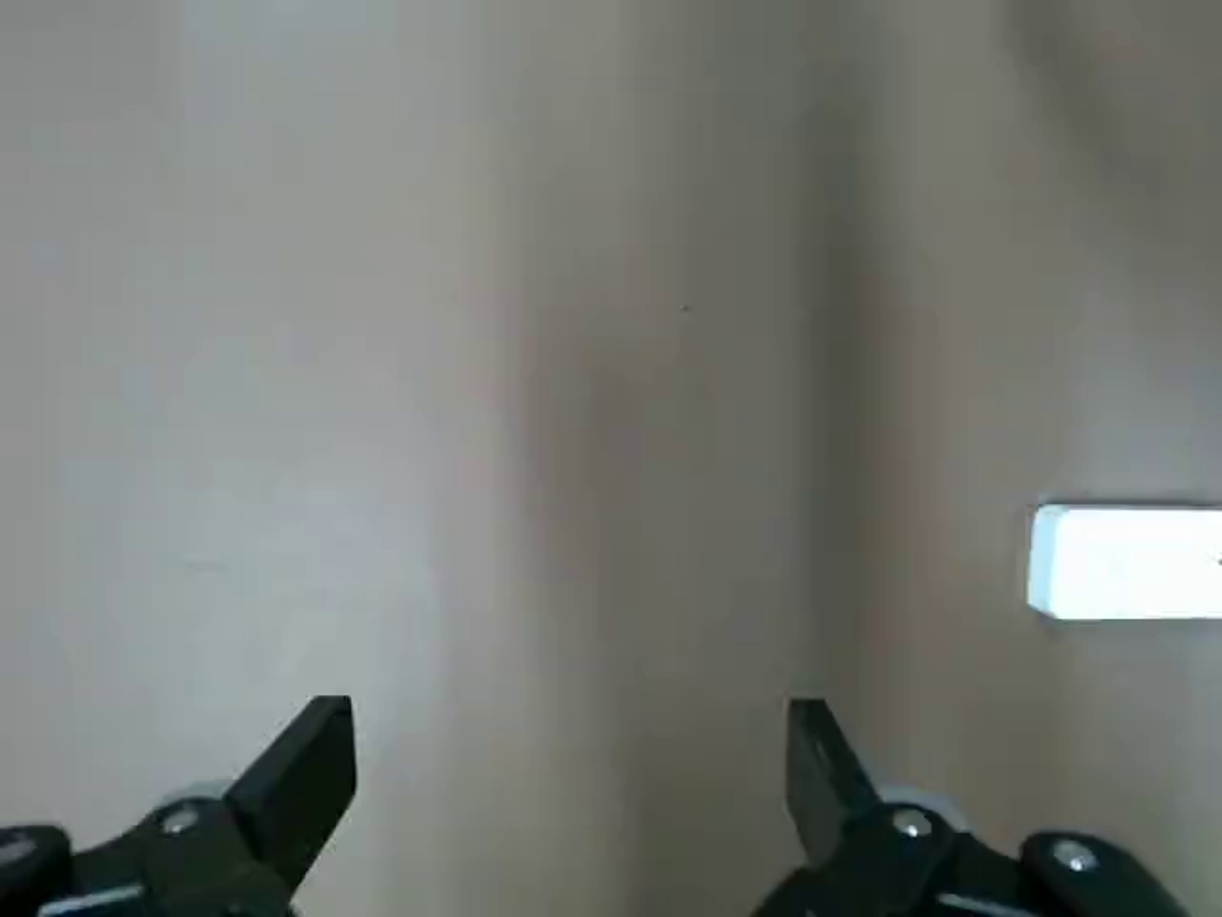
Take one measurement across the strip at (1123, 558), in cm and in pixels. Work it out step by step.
Actual size: about 9.4 cm
Edges: (1123, 501), (1123, 619)
Size in the image = 619 - 501 = 118 px
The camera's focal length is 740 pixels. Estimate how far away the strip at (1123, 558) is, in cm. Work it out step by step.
Distance = focal length * actual size / size in the image = 740 * 9.4 / 118 = 58.9 cm
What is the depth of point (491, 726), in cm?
53.2
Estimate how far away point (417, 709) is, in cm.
52.2
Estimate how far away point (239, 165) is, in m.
0.469
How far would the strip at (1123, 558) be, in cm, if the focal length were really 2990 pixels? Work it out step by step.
Distance = focal length * actual size / size in the image = 2990 * 9.4 / 118 = 238.2 cm
